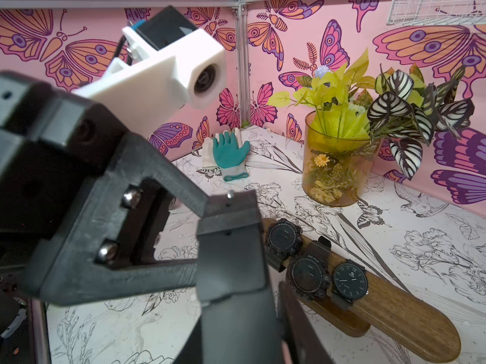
the black watch seen at 308,274 depth (from camera) (millimeters): 258
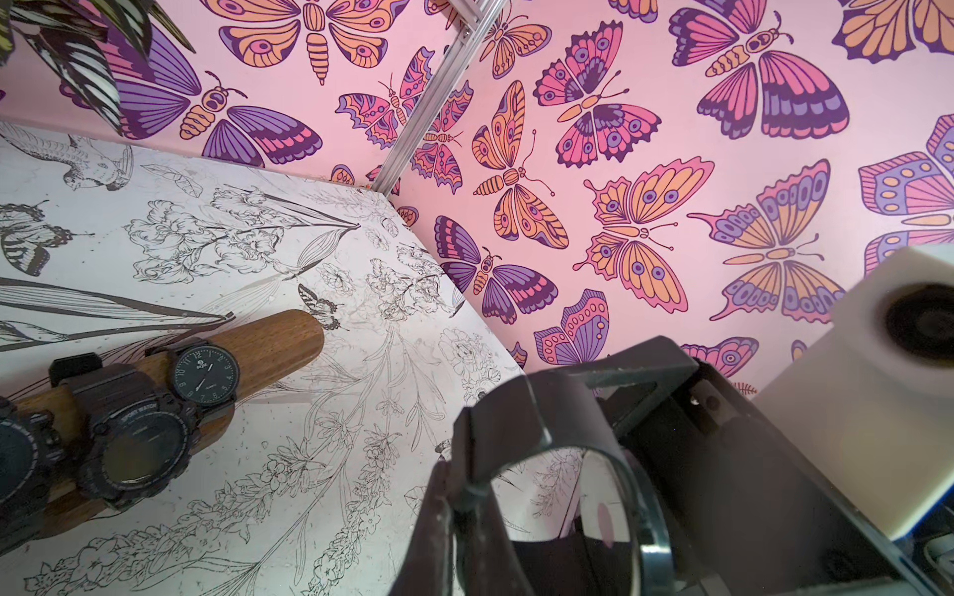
the chunky black watch seen at 140,423 depth (from camera) (millimeters): 182
